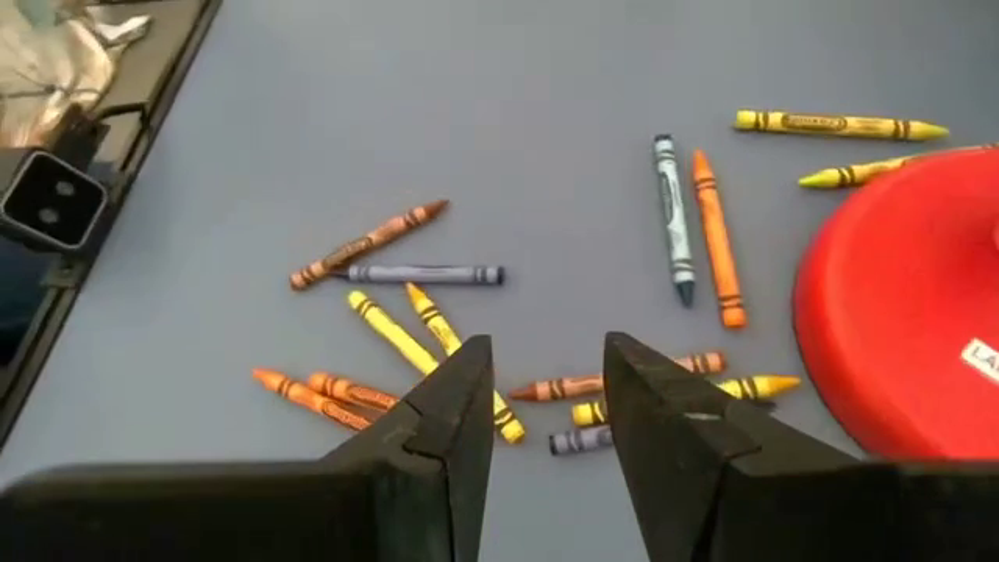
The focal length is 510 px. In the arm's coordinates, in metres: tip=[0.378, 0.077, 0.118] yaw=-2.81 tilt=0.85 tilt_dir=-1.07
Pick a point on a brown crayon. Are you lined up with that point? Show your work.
Brown crayon: at (403, 224)
Where the gripper would land if it went straight down: (578, 449)
Gap right in the picture ≈ -0.082 m
Gap up in the picture ≈ 0.113 m
Picture right, in the arm's axes = (cos(yaw), sin(yaw)) = (cos(-2.81), sin(-2.81)) = (-0.946, -0.326)
Picture up, in the arm's axes = (-sin(yaw), cos(yaw)) = (0.326, -0.946)
Move = gap right × picture right + gap up × picture up = -0.082 × (-0.946, -0.326) + 0.113 × (0.326, -0.946) = (0.114, -0.080) m
Goal = tip + move = (0.378, 0.077) + (0.114, -0.080) = (0.492, -0.003) m
Length of the move = √(0.114² + (-0.080)²) = 0.139 m
Lined up (within 0.02 m)? 0.139 ≥ 0.02, so no
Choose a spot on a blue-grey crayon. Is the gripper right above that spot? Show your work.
Blue-grey crayon: at (678, 239)
Where the gripper would land if it went straight down: (578, 449)
Gap right in the picture ≈ 0.052 m
Gap up in the picture ≈ 0.089 m
Picture right, in the arm's axes = (cos(yaw), sin(yaw)) = (cos(-2.81), sin(-2.81)) = (-0.946, -0.326)
Picture up, in the arm's axes = (-sin(yaw), cos(yaw)) = (0.326, -0.946)
Move = gap right × picture right + gap up × picture up = 0.052 × (-0.946, -0.326) + 0.089 × (0.326, -0.946) = (-0.020, -0.101) m
Goal = tip + move = (0.378, 0.077) + (-0.020, -0.101) = (0.358, -0.024) m
Length of the move = √((-0.020)² + (-0.101)²) = 0.103 m
Lined up (within 0.02 m)? 0.103 ≥ 0.02, so no
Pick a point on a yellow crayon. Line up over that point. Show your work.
Yellow crayon: at (775, 122)
Where the gripper would land if it went straight down: (578, 449)
Gap right in the picture ≈ 0.107 m
Gap up in the picture ≈ 0.149 m
Picture right, in the arm's axes = (cos(yaw), sin(yaw)) = (cos(-2.81), sin(-2.81)) = (-0.946, -0.326)
Picture up, in the arm's axes = (-sin(yaw), cos(yaw)) = (0.326, -0.946)
Move = gap right × picture right + gap up × picture up = 0.107 × (-0.946, -0.326) + 0.149 × (0.326, -0.946) = (-0.053, -0.176) m
Goal = tip + move = (0.378, 0.077) + (-0.053, -0.176) = (0.325, -0.099) m
Length of the move = √((-0.053)² + (-0.176)²) = 0.184 m
Lined up before the move (within 0.02 m)? 0.184 ≥ 0.02, so no
